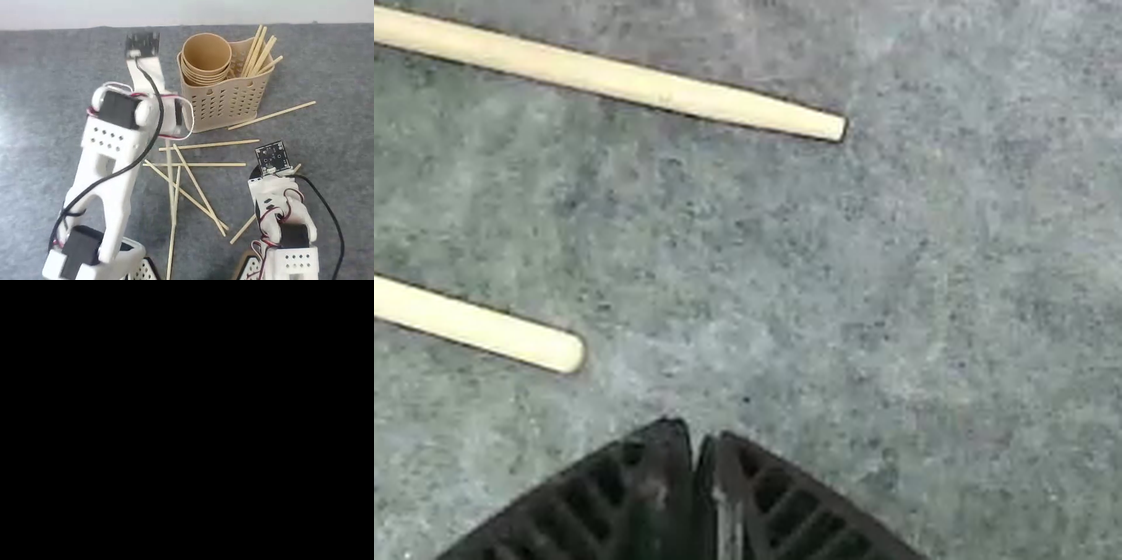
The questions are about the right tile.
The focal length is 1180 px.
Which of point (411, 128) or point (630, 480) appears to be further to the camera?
point (411, 128)

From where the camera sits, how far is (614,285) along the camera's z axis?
0.174 meters

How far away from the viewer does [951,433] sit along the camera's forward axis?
174mm

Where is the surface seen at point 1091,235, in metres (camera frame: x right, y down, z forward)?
(0.054, -0.007, 0.186)

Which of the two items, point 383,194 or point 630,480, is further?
point 383,194

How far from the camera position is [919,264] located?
0.180 metres

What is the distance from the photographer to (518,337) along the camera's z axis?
170 millimetres

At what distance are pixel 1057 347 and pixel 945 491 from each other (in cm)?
2.8

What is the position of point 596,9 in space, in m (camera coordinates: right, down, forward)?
(-0.024, -0.044, 0.190)

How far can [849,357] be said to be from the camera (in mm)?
174

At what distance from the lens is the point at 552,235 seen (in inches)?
6.95

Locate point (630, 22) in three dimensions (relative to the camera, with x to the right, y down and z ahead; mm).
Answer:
(-19, -42, 189)

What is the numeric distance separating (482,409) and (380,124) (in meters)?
0.048

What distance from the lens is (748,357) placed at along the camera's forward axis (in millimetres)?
172

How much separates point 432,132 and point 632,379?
0.050m

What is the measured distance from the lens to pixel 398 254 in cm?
17.4

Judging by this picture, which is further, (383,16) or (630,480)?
(383,16)

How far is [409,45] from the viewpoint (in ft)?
0.602

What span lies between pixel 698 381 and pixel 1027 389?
1.94 inches

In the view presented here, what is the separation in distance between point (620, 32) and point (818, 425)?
2.77 inches
